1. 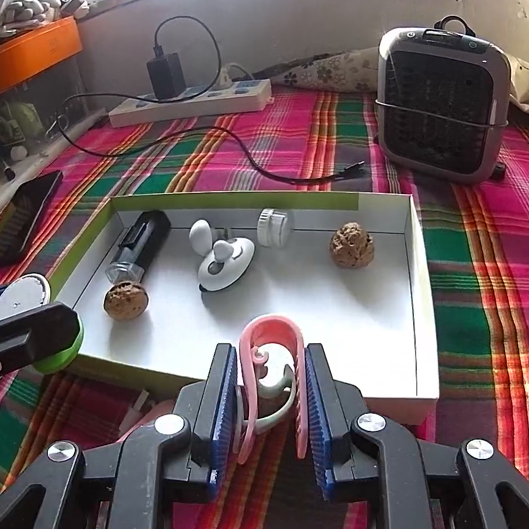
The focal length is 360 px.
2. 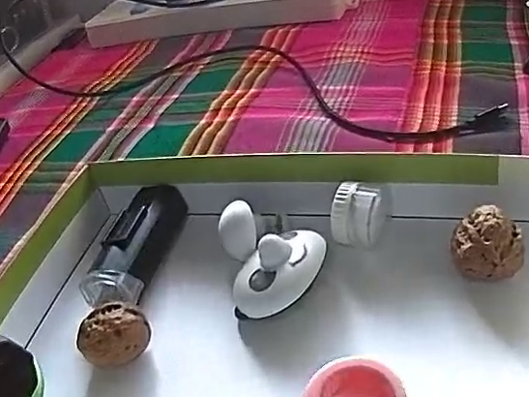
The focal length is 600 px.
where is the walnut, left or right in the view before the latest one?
right
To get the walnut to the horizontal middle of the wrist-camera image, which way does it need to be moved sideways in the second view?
left
